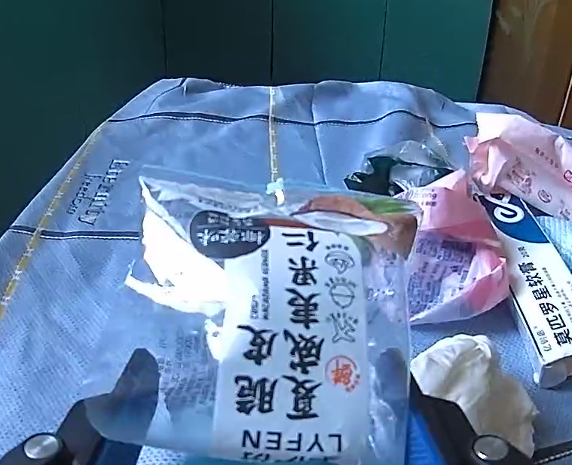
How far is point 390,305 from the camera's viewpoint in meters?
0.10

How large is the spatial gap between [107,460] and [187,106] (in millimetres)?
385

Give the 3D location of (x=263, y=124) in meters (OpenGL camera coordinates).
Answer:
(-0.020, 0.096, -0.407)

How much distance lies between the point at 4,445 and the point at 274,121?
337 mm

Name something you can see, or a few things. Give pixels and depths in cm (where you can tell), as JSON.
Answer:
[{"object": "white ointment box", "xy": [548, 300], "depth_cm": 21.2}, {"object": "crumpled white tissue", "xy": [471, 382], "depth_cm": 14.8}, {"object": "clear snack wrapper", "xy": [283, 316]}]

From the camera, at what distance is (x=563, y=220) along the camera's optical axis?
0.28 metres

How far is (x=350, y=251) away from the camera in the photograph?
103 mm

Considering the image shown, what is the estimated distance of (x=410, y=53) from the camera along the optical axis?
166.0 cm

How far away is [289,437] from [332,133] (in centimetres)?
34.9

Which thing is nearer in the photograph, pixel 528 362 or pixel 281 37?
pixel 528 362

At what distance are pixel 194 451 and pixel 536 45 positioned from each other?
157.1 cm

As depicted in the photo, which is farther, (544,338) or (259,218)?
(544,338)

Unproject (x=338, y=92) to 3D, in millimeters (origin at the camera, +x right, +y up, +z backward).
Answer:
(56, 147, -470)

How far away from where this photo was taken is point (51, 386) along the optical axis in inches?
7.34

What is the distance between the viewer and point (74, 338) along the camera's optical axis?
8.36 inches

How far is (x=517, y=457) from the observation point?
7.1 centimetres

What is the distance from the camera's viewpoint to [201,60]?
170.7 cm

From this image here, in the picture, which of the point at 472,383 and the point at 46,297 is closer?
the point at 472,383
